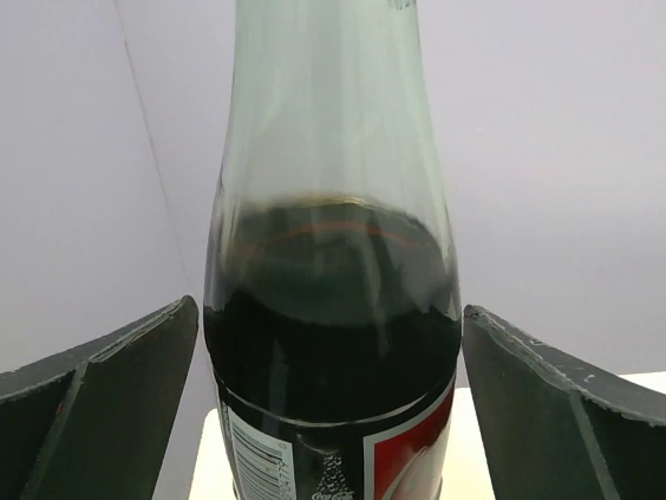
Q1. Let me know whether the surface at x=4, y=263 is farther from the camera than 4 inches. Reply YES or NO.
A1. YES

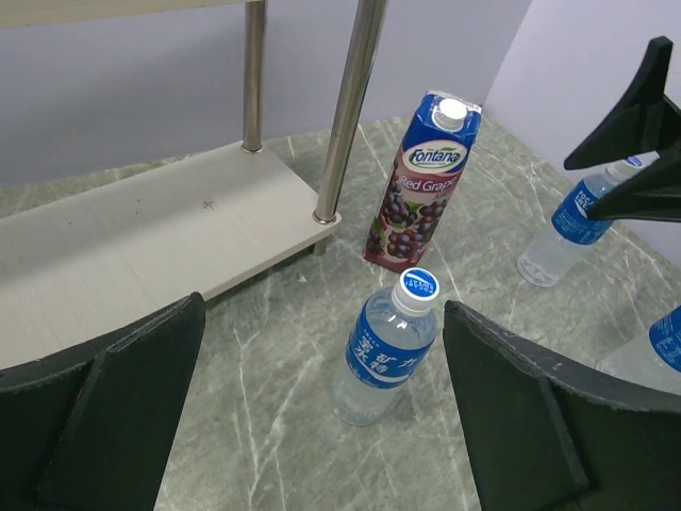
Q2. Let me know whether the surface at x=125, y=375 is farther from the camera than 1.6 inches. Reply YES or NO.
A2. YES

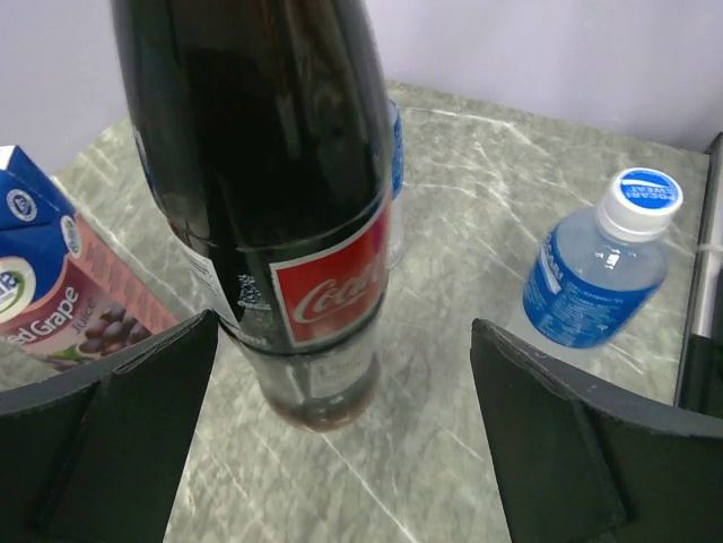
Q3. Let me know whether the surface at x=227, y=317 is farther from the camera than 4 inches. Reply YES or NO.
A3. YES

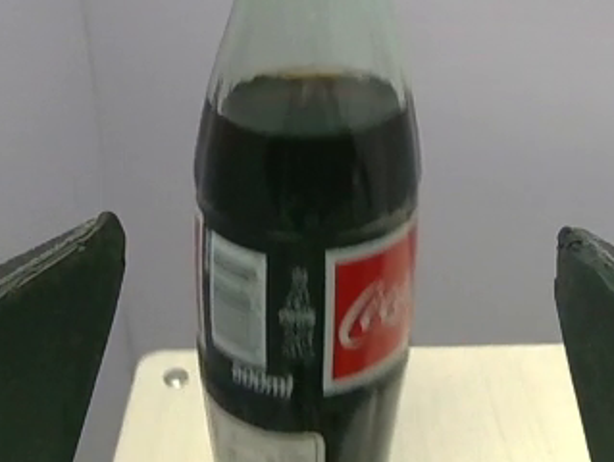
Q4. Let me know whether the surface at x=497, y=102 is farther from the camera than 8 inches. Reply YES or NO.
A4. YES

